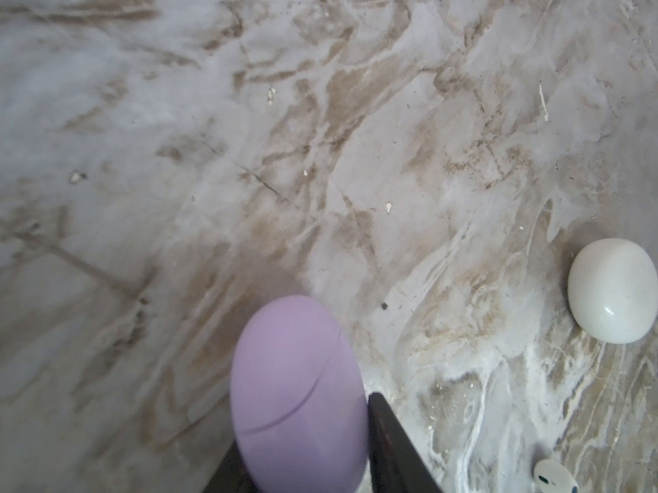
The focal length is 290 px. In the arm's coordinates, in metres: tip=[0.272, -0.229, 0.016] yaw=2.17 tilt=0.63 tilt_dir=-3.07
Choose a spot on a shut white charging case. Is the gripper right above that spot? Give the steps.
Shut white charging case: pixel (613, 291)
Going straight down, the gripper lands at: (317, 417)
Gap right in the picture: about 0.145 m
Gap up in the picture: about 0.034 m
Picture right, in the arm's axes = (cos(yaw), sin(yaw)) = (cos(2.17), sin(2.17)) = (-0.564, 0.826)
Picture up, in the arm's axes = (-sin(yaw), cos(yaw)) = (-0.826, -0.564)
Move = gap right * picture right + gap up * picture up = 0.145 * (-0.564, 0.826) + 0.034 * (-0.826, -0.564) = (-0.110, 0.101) m
New position = tip + move = (0.272, -0.229) + (-0.110, 0.101) = (0.162, -0.128) m
Length of the move = sqrt((-0.110)^2 + 0.101^2) = 0.149 m
Lined up (within 0.02 m)? 0.149 >= 0.02, so no
